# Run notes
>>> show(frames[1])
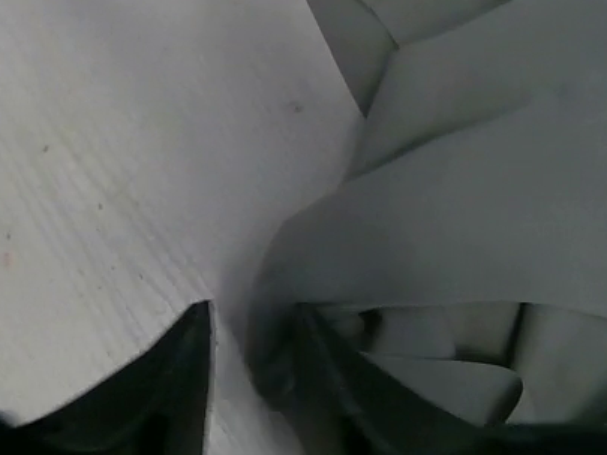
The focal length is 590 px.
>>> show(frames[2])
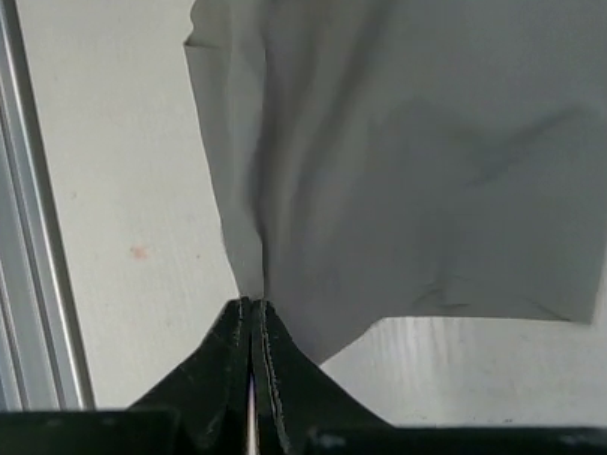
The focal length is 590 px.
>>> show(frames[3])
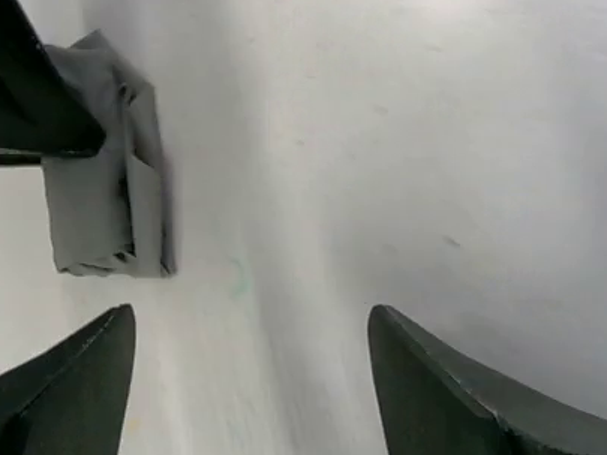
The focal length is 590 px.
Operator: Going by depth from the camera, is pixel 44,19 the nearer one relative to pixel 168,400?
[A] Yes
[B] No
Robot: B
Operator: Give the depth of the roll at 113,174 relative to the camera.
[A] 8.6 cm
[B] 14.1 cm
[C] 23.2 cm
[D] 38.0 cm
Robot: C
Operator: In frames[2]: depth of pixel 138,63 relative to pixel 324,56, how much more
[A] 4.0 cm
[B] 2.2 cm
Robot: A
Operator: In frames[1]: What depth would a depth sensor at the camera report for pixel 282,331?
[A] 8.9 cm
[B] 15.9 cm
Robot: B
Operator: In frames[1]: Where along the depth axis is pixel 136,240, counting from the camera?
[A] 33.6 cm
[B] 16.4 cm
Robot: B
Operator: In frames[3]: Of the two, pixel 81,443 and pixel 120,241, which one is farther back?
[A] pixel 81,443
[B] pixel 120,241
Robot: B
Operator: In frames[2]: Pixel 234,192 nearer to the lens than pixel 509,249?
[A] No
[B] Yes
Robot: A
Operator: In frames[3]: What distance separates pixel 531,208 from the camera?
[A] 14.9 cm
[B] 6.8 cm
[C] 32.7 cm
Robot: A
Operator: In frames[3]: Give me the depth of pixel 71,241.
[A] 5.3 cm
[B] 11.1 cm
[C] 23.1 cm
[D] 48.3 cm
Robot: C
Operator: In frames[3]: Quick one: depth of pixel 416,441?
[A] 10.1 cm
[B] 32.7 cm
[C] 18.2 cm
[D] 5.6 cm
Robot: A
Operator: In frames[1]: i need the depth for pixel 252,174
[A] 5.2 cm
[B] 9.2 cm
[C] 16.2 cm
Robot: C
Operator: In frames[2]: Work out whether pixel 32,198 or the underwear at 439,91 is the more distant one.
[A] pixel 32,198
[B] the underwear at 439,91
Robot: A
